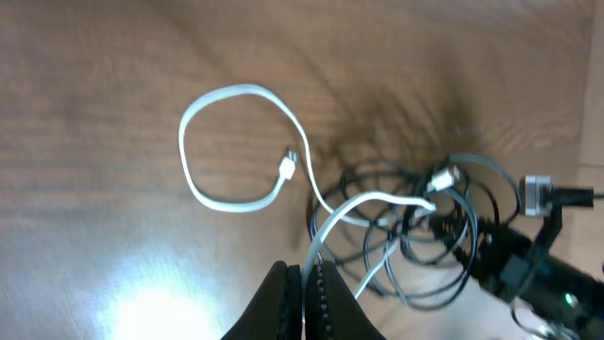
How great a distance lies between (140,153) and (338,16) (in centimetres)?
23.4

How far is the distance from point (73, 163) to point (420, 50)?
389 millimetres

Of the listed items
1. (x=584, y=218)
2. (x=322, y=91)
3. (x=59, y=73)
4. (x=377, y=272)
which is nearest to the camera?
(x=59, y=73)

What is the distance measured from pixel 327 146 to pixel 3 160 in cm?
25.5

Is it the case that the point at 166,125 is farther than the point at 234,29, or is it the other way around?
the point at 234,29

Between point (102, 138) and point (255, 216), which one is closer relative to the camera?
point (102, 138)

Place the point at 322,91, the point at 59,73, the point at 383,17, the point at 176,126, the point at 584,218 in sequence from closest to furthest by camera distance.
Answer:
1. the point at 59,73
2. the point at 176,126
3. the point at 322,91
4. the point at 383,17
5. the point at 584,218

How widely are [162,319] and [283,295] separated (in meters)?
0.238

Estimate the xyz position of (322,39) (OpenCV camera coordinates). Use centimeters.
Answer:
(1.8, -13.3, 31.1)

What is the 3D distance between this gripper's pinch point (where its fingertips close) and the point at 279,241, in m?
0.219

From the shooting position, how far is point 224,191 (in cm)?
27.3

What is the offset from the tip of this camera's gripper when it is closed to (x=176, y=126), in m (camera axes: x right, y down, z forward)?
(-0.101, -0.069, 0.150)

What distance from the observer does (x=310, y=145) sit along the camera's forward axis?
1.043 feet

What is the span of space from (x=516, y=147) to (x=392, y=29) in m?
0.377

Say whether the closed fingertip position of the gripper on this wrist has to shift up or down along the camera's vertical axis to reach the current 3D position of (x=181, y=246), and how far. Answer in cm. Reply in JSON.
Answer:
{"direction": "down", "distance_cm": 3.0}

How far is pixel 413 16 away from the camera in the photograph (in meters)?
0.379

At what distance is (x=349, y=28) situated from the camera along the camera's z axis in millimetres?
328

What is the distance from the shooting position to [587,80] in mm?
725

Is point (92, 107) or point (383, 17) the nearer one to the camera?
point (92, 107)

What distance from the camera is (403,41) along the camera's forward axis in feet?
1.229

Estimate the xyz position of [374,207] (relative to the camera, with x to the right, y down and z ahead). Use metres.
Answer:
(0.086, 0.045, 0.376)

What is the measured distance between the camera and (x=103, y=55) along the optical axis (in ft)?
0.702

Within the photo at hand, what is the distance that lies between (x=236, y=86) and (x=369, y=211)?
0.698 feet

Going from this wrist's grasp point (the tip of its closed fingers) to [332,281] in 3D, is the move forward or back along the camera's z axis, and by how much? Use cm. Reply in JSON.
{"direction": "back", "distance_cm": 1.8}

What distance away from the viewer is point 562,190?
0.304 m

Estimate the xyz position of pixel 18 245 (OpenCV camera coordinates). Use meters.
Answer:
(-0.189, 0.049, 0.201)

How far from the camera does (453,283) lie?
1.497 feet
